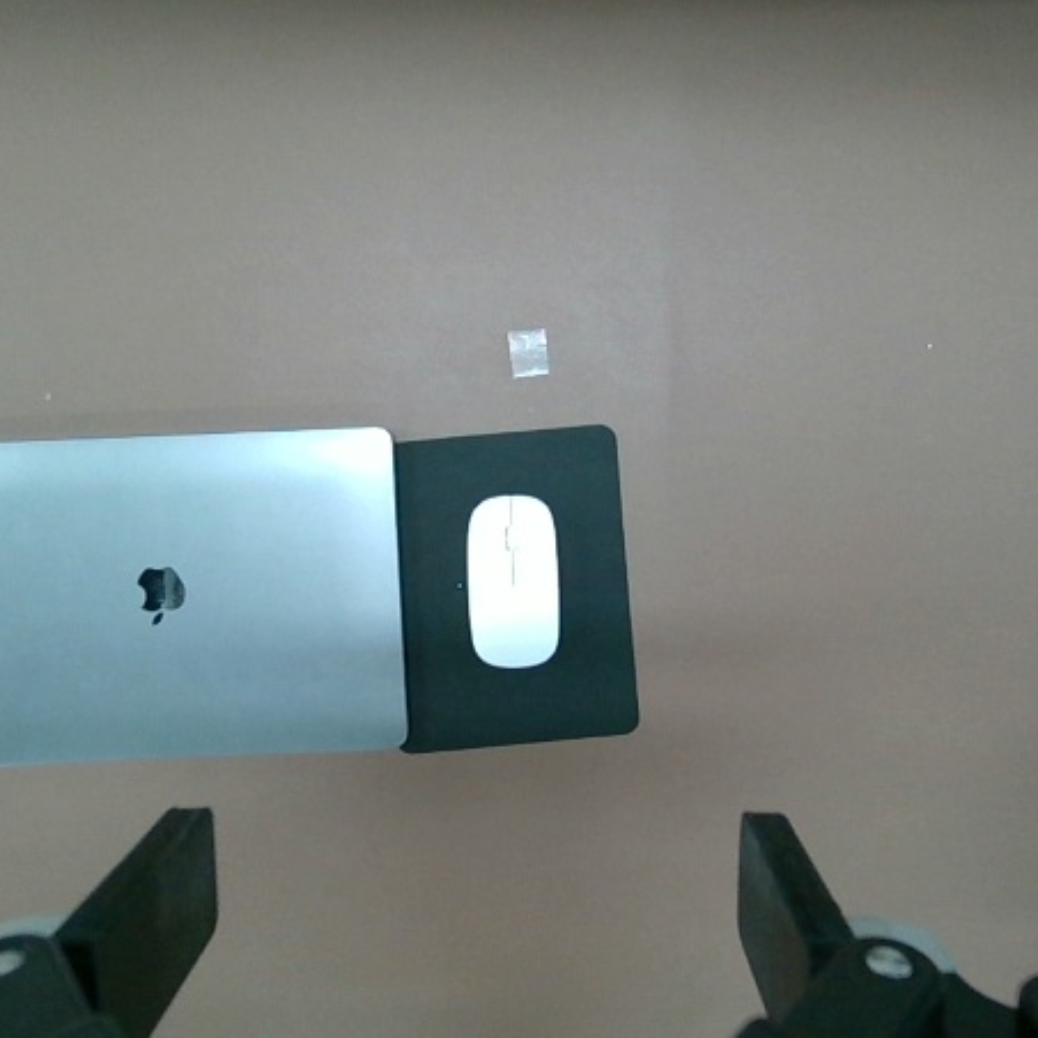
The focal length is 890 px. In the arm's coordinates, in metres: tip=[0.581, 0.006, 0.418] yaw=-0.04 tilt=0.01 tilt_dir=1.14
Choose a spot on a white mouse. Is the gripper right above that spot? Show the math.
White mouse: pixel (510, 531)
Going straight down, the gripper lands at: (517, 543)
Gap right in the image ~ -0.004 m
Gap up in the image ~ 0.008 m
Image right, in the arm's axes = (cos(yaw), sin(yaw)) = (cos(-0.04), sin(-0.04)) = (0.999, -0.040)
Image up, in the arm's axes = (-sin(yaw), cos(yaw)) = (0.040, 0.999)
Move = gap right * image right + gap up * image up = -0.004 * (0.999, -0.040) + 0.008 * (0.040, 0.999) = (-0.004, 0.008) m
New position = tip + move = (0.581, 0.006) + (-0.004, 0.008) = (0.577, 0.014) m
Distance to move = sqrt((-0.004)**2 + 0.008**2) = 0.009 m
Lined up (within 0.02 m)? 0.009 < 0.02, so yes
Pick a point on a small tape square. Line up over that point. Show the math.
Small tape square: pixel (524, 343)
Going straight down, the gripper lands at: (517, 543)
Gap right in the image ~ 0.007 m
Gap up in the image ~ 0.130 m
Image right, in the arm's axes = (cos(yaw), sin(yaw)) = (cos(-0.04), sin(-0.04)) = (0.999, -0.040)
Image up, in the arm's axes = (-sin(yaw), cos(yaw)) = (0.040, 0.999)
Move = gap right * image right + gap up * image up = 0.007 * (0.999, -0.040) + 0.130 * (0.040, 0.999) = (0.012, 0.130) m
New position = tip + move = (0.581, 0.006) + (0.012, 0.130) = (0.593, 0.136) m
Distance to move = sqrt(0.012**2 + 0.130**2) = 0.131 m
Lined up to begin with (within 0.02 m)? 0.131 >= 0.02, so no
